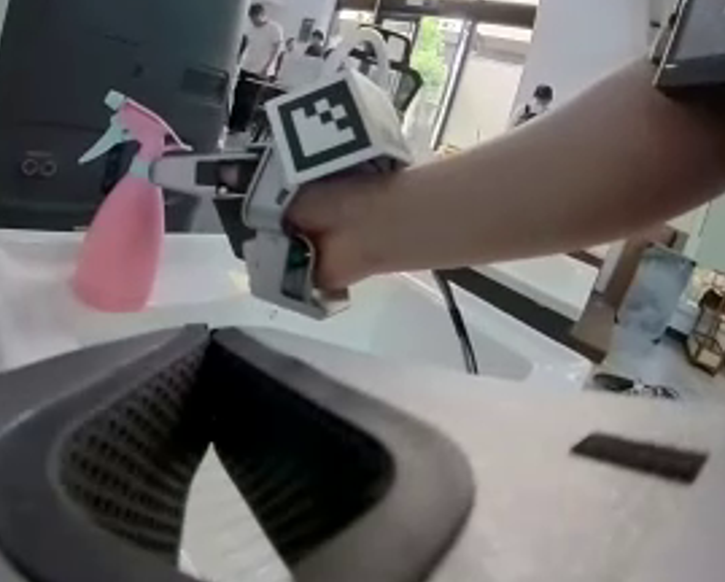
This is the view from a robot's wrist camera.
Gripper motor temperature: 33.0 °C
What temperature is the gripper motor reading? 33.0 °C
i need the depth for the spot at (x=486, y=362) The spot at (x=486, y=362) sits about 0.712 m away.
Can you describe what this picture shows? A person's arm reaches in with a hand-held gripper device holding a pink spray bottle above a white surface, with the dark jaws of another gripper in the foreground and people in the background.
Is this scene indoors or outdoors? Indoors
how far apart the spot at (x=136, y=192) and the bottle at pixel (x=125, y=238) My estimate is 0.046 m.
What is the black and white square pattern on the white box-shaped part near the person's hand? A fiducial marker
More than 0.5 m between the camera and the bottle at pixel (x=125, y=238)? No.
